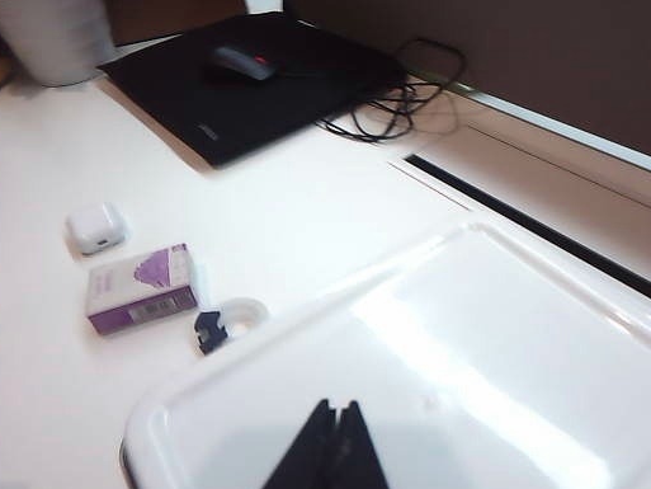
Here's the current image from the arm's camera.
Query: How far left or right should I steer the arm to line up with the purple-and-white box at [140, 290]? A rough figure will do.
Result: Left 8 inches.
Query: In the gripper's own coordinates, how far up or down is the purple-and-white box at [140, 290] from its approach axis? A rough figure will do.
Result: Down 9 inches.
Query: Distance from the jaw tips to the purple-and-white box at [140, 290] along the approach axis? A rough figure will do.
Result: About 12 inches.
